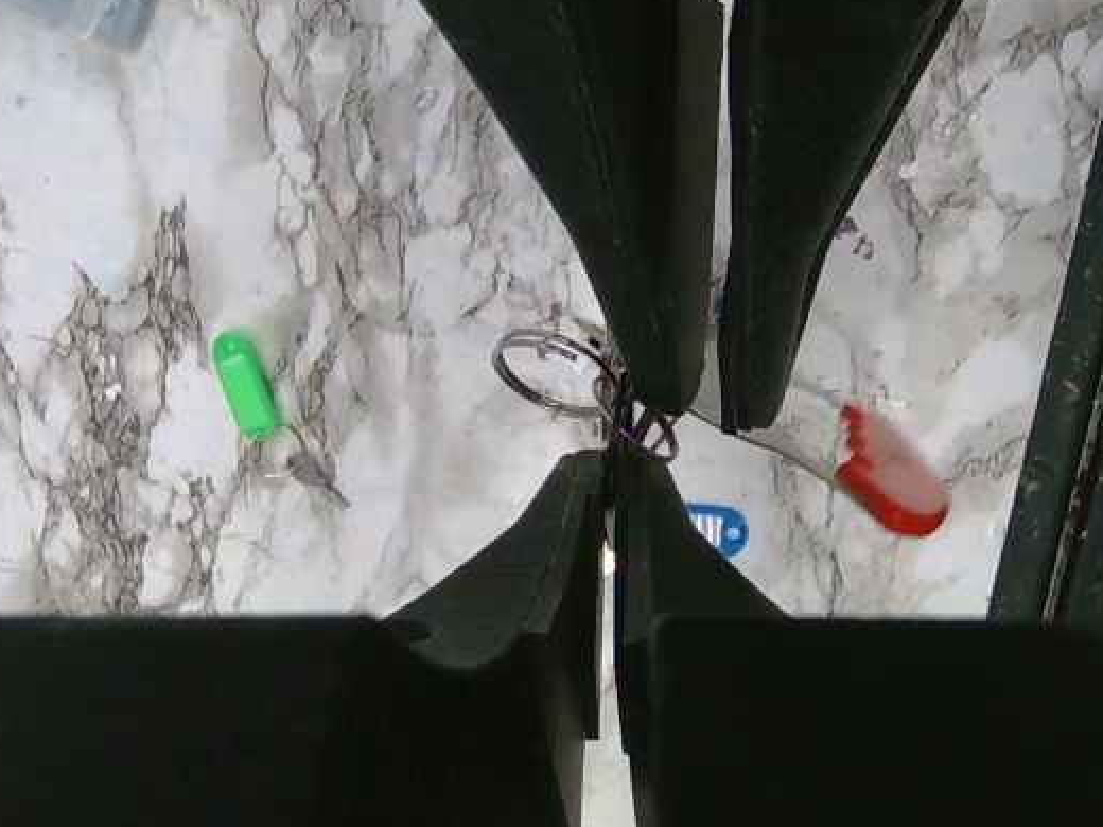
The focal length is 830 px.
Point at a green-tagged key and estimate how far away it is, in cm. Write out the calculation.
Position in the image: (244, 380)
Edges: (225, 333), (265, 438)
Apparent size = sqrt((265 - 225)^2 + (438 - 333)^2) = 112 px
Real size ≈ 4.9 cm
Distance = focal length * real size / apparent size = 830 * 4.9 / 112 = 36.3 cm
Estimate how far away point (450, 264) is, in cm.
35.4
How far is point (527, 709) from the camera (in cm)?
6.0
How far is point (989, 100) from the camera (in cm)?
33.7
